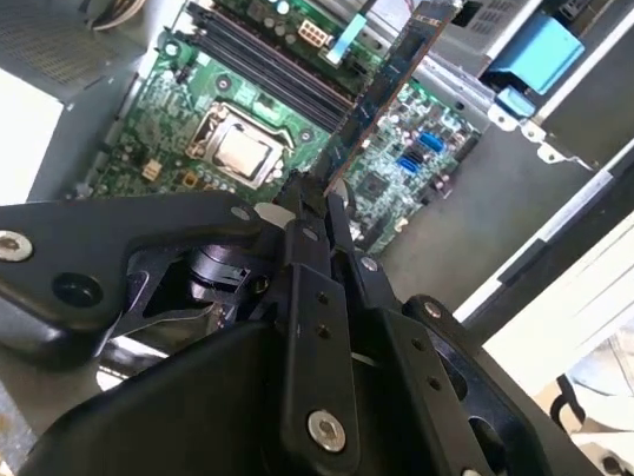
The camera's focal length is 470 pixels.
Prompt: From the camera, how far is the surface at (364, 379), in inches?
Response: 3.5in, roughly.

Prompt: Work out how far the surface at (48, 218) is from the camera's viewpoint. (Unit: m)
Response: Looks like 0.075m.

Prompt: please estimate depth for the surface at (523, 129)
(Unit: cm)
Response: Looks like 22.8cm.

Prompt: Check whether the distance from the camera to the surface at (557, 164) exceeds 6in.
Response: yes

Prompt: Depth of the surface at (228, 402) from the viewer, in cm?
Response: Looks like 6.9cm.

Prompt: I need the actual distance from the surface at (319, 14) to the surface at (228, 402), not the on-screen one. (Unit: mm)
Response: About 314mm.

